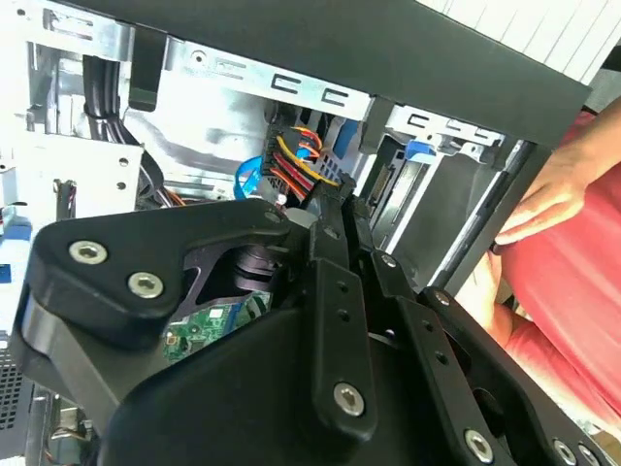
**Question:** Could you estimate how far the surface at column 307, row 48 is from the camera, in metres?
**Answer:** From the lens, the surface at column 307, row 48 is about 0.136 metres away.

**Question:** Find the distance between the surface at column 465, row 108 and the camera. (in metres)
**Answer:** The surface at column 465, row 108 lies at roughly 0.180 metres from the camera.

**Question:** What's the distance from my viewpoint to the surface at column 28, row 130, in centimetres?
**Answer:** The camera sees the surface at column 28, row 130 at a depth of 12.6 centimetres.

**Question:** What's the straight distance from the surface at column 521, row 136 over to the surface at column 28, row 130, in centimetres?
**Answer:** The surface at column 521, row 136 and the surface at column 28, row 130 sit about 22.4 centimetres from each other.

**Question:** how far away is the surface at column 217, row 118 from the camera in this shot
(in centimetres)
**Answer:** The depth of the surface at column 217, row 118 is 31.5 centimetres.

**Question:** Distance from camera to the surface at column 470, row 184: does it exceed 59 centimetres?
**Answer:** no

